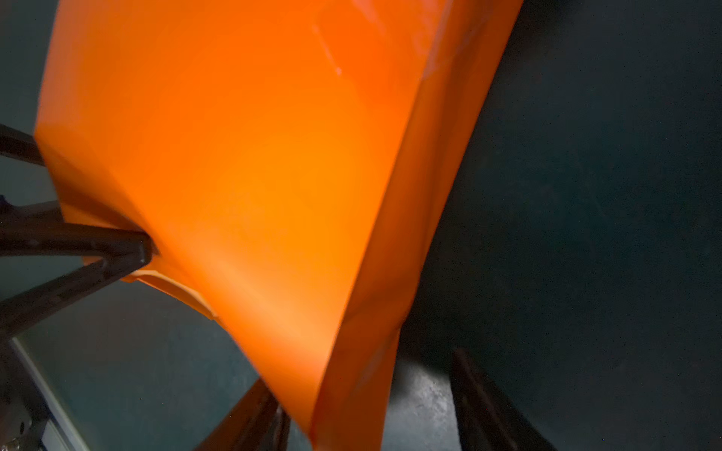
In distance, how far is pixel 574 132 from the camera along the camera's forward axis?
10.1 cm

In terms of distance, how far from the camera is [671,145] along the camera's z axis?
9.1 cm

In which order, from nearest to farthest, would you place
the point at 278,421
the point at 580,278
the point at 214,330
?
1. the point at 278,421
2. the point at 580,278
3. the point at 214,330

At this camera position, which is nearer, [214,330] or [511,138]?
[511,138]

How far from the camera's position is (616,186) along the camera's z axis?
9.6cm

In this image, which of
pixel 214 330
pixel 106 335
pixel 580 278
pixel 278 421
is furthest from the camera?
pixel 106 335

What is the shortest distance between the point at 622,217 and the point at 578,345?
0.049 metres

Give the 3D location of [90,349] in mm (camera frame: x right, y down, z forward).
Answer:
(-226, 100, 202)

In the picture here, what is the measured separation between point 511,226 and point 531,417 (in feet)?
0.239

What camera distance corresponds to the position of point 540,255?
0.103 metres

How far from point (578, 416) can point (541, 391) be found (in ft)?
0.046

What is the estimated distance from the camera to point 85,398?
0.662ft

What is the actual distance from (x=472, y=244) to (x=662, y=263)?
2.52 inches

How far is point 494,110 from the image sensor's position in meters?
0.111

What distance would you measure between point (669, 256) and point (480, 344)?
0.241 ft

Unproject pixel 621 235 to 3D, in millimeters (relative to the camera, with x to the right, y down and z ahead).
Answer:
(94, 7, 95)

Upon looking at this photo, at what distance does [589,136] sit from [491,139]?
0.035 meters

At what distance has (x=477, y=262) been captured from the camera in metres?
0.111

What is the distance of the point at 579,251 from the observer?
99 mm

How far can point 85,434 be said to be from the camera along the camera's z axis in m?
0.200

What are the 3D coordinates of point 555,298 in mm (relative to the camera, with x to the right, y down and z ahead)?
(74, 31, 101)

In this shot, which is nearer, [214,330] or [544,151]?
[544,151]
